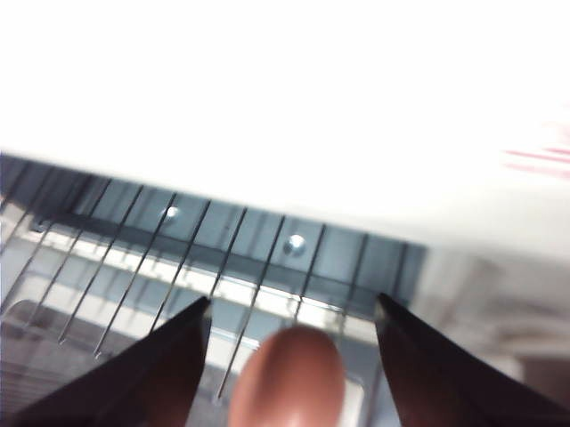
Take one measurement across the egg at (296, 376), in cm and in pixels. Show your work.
Actual size: about 2.9 cm
Endpoints: (240, 376), (344, 376)
Size in pixels = 344 - 240 = 104 px
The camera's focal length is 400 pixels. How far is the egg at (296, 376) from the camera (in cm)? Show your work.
Distance from the camera = focal length * actual size / size in pixels = 400 * 2.9 / 104 = 11.2 cm
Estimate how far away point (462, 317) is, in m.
0.11
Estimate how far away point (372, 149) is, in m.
0.08
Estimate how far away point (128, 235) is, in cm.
29.2
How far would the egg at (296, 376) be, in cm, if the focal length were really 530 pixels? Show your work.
Distance from the camera = focal length * actual size / size in pixels = 530 * 2.9 / 104 = 14.8 cm
